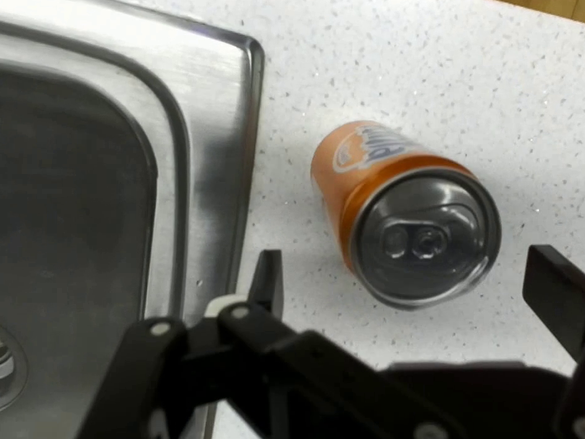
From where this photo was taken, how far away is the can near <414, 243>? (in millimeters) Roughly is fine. approximately 153 mm
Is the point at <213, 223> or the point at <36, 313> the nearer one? the point at <213, 223>
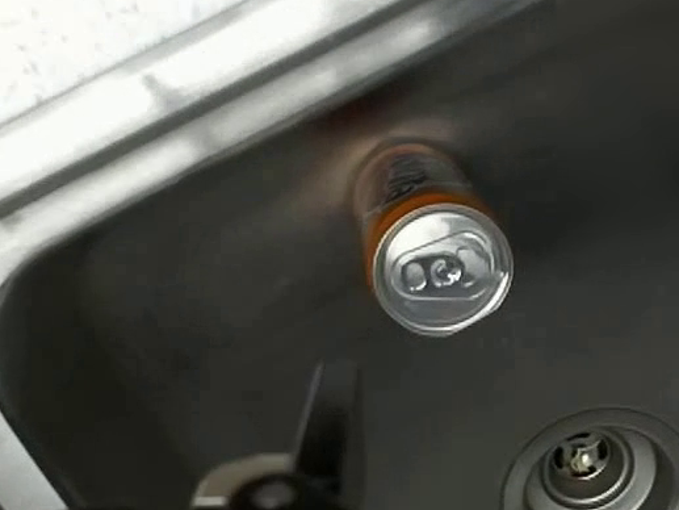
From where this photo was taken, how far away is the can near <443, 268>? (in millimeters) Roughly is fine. approximately 362 mm
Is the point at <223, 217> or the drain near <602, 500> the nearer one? the point at <223, 217>
